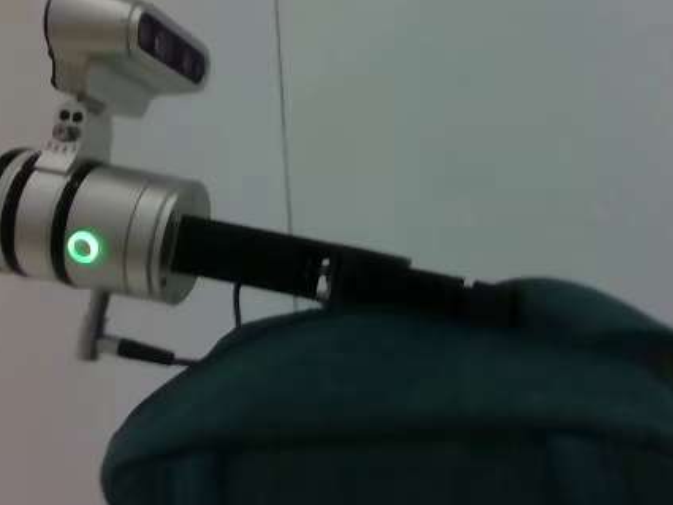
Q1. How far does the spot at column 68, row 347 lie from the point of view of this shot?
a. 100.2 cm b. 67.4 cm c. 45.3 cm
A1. a.

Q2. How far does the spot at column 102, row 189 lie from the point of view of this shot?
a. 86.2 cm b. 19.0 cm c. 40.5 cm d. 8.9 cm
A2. c.

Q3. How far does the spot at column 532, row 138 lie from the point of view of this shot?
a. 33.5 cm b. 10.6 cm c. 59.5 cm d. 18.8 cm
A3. c.

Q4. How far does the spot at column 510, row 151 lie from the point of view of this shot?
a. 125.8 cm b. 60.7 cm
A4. b.

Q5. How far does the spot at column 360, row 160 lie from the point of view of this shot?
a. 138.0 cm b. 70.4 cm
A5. b.

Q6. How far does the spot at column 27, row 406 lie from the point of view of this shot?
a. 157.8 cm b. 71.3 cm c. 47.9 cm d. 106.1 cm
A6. d.

